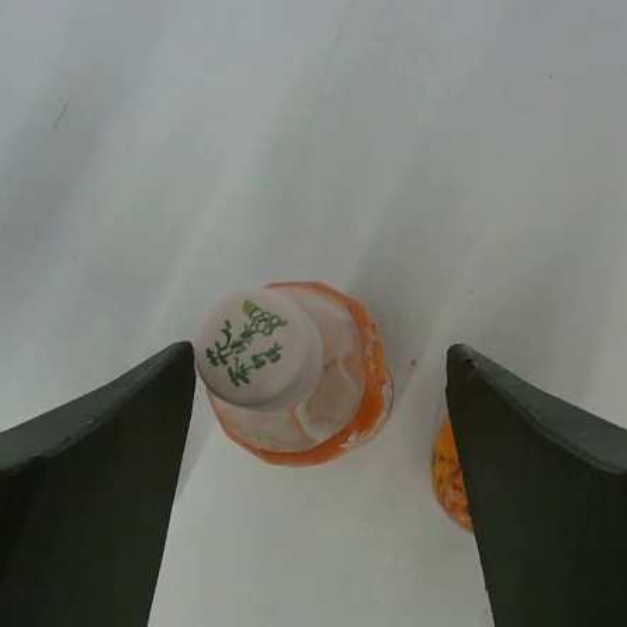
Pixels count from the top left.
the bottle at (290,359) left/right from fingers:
Left: 0.7 centimeters
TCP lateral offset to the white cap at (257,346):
Left: 1.4 centimeters
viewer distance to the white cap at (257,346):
13.3 centimeters
